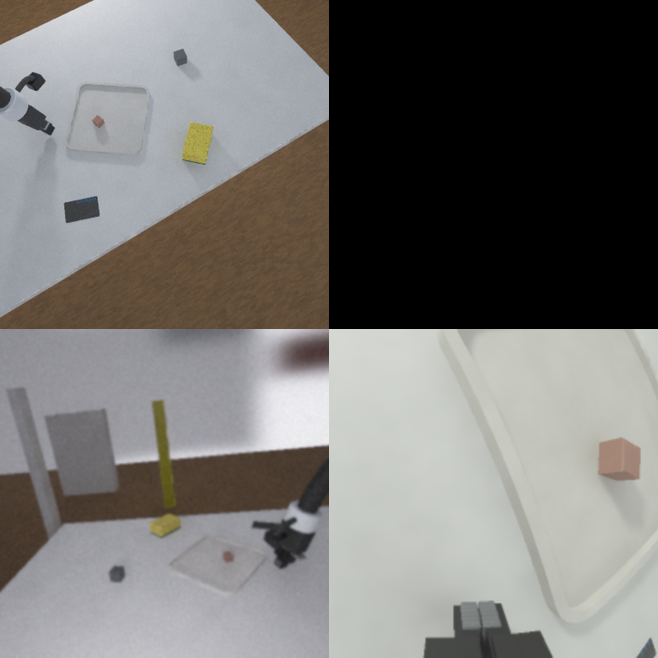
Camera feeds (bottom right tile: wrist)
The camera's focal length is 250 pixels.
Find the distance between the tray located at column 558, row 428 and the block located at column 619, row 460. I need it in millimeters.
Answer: ~43 millimeters
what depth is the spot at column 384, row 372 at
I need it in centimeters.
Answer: ~10.7 centimeters
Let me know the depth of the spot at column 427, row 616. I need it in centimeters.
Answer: ~11.3 centimeters
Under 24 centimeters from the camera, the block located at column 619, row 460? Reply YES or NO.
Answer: YES
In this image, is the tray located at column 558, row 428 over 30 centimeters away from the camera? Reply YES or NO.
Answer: NO
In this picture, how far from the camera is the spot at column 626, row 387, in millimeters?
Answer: ~181 millimeters
